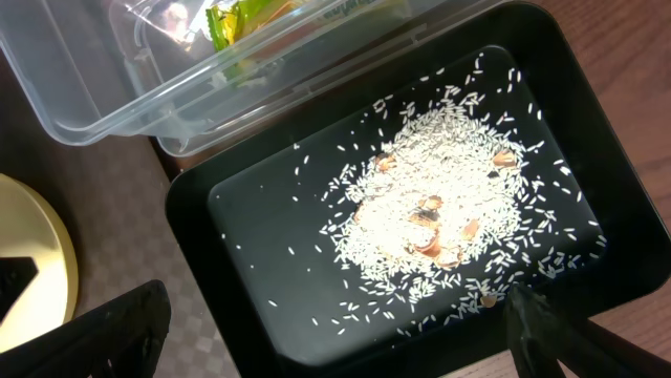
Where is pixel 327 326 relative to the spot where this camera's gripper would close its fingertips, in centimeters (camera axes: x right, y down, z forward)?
(-0.3, 6.8, 15.8)

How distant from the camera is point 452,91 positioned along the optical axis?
23.6cm

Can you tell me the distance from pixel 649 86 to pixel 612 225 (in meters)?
0.095

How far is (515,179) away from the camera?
23.1cm

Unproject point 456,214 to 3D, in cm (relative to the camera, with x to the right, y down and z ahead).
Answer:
(8.6, 1.9, 23.6)

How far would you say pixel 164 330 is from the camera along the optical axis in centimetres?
9.4

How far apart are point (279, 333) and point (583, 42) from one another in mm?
298

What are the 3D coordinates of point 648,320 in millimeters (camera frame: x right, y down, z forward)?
(212, 89, 226)

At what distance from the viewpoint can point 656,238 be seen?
192 mm

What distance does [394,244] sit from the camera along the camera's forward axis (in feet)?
0.797

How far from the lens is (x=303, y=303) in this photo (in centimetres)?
25.5

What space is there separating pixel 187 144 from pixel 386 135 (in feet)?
0.503

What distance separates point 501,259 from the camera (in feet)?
0.769

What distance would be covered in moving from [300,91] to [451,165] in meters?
0.121

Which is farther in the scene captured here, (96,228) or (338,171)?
(96,228)

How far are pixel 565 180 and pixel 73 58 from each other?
326mm

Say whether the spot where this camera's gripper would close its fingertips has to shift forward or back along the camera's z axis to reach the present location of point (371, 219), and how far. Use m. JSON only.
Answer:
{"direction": "forward", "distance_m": 0.150}

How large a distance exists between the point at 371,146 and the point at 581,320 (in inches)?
7.29

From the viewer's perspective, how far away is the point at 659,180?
223 millimetres

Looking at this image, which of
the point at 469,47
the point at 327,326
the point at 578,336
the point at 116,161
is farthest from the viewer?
the point at 116,161

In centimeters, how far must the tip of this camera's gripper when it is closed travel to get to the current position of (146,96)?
13.8

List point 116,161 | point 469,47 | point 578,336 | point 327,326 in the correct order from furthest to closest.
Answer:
1. point 116,161
2. point 327,326
3. point 469,47
4. point 578,336

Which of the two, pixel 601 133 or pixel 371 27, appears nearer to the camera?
pixel 601 133

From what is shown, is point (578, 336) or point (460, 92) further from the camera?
point (460, 92)

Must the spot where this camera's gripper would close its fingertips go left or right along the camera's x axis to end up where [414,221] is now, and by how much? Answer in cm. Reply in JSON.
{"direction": "right", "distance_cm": 5.8}

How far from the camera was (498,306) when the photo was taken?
0.235 m

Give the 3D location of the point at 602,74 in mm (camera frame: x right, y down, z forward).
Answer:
(181, -76, 226)
